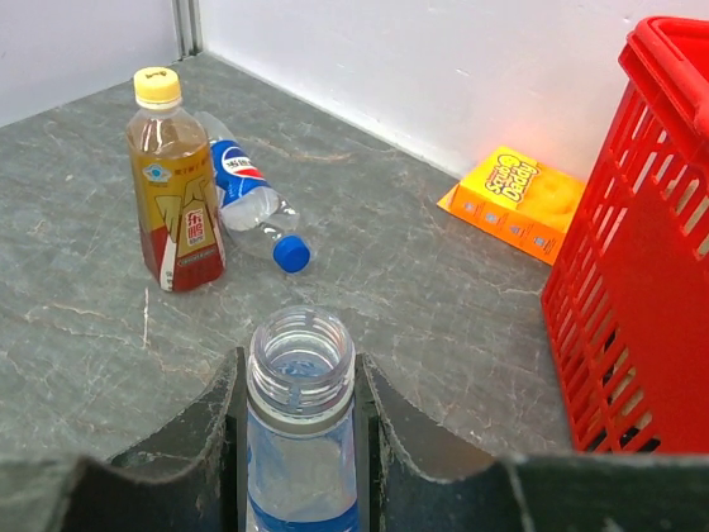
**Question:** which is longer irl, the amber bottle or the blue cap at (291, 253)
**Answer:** The amber bottle

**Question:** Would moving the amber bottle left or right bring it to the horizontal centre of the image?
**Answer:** Right

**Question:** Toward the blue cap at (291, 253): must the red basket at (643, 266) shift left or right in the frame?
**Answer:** Left

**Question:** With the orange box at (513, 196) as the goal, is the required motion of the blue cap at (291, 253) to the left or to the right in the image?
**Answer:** Right

